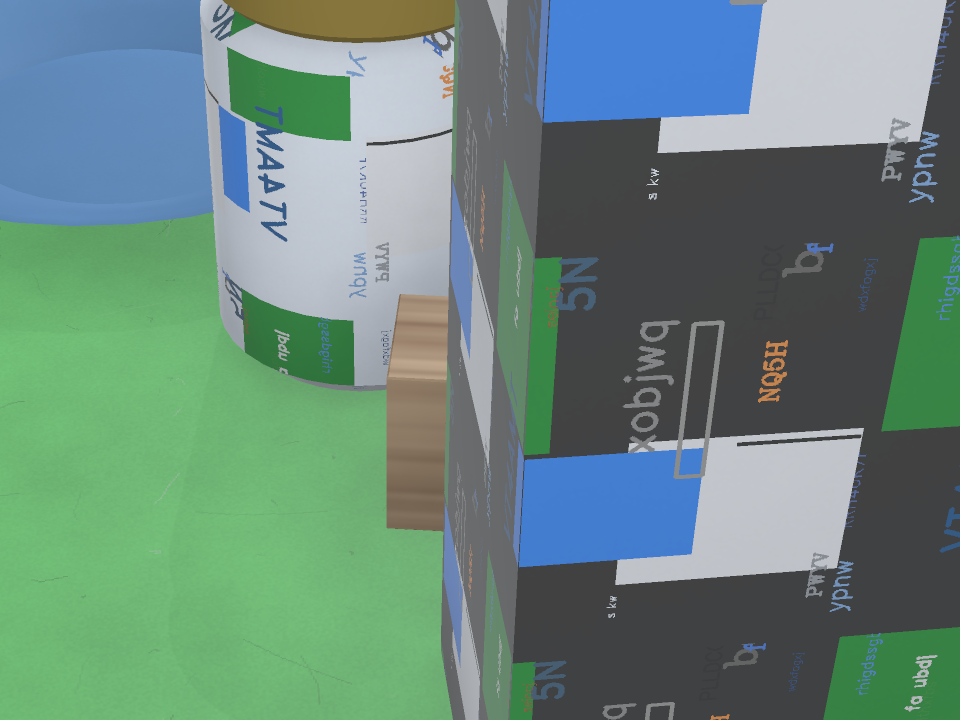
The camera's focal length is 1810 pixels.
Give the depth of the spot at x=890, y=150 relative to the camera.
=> 8.1 inches or so.
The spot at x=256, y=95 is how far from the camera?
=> 14.4 inches from the camera.
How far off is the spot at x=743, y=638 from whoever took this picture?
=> Looks like 9.8 inches.
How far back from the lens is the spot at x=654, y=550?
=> Around 9.3 inches.
